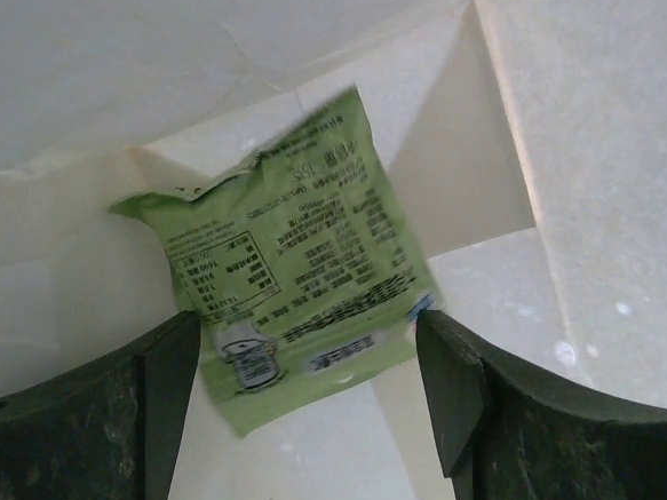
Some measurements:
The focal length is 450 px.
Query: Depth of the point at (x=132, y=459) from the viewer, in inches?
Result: About 4 in
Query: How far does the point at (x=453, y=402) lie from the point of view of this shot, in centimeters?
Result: About 11 cm
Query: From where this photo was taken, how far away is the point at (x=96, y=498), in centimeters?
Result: About 8 cm
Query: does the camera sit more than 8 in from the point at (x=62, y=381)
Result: No
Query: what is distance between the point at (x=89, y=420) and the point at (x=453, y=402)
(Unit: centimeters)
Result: About 8 cm
